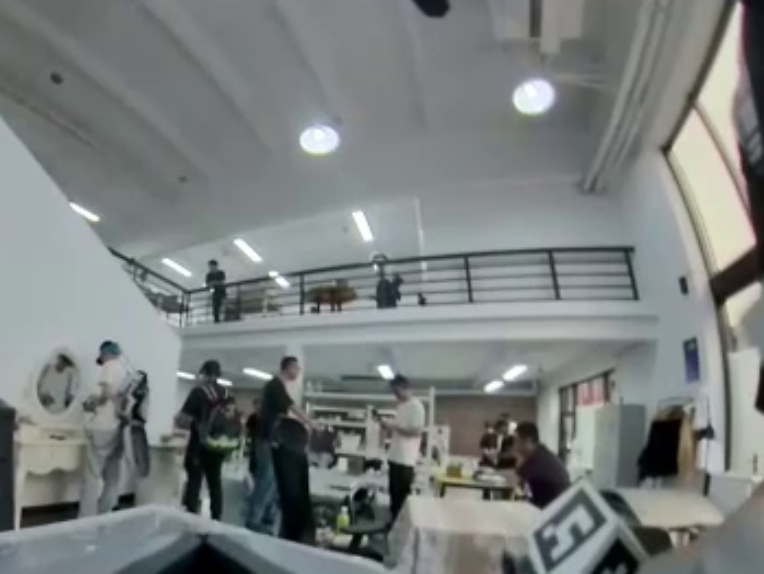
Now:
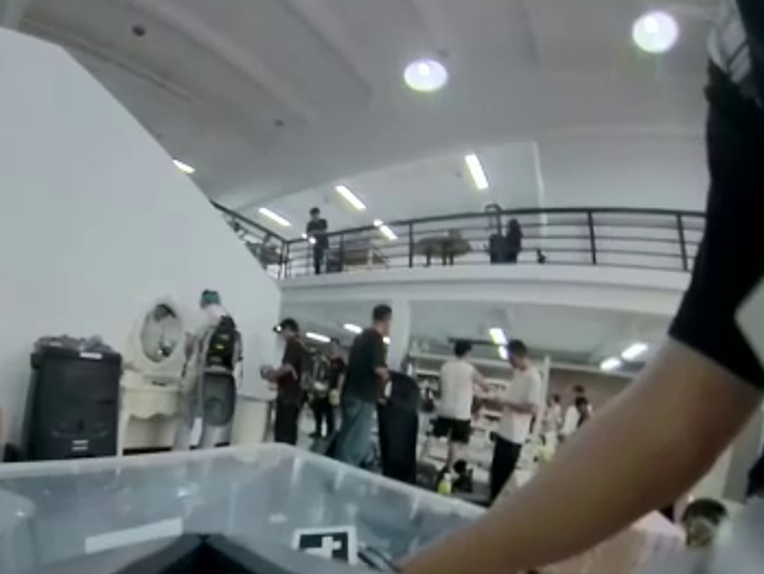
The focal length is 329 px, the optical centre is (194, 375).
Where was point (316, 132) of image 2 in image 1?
[217, 189]
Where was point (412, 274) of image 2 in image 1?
[305, 321]
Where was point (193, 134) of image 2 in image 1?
[99, 185]
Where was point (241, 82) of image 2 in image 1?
[150, 137]
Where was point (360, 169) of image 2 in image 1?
[256, 224]
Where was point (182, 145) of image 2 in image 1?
[88, 195]
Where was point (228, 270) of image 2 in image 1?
[128, 320]
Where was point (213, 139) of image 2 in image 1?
[118, 190]
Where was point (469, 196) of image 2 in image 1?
[355, 248]
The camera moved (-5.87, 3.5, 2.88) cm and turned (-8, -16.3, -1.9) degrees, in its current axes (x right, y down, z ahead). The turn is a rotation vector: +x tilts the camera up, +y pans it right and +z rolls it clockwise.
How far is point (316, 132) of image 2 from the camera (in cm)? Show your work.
Match in image 1: (217, 189)
Lens distortion: too large to triangulate
Depth ≈ 557.7 cm
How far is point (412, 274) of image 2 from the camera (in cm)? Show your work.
Match in image 1: (305, 321)
Lens distortion: too large to triangulate
Depth ≈ 427.6 cm
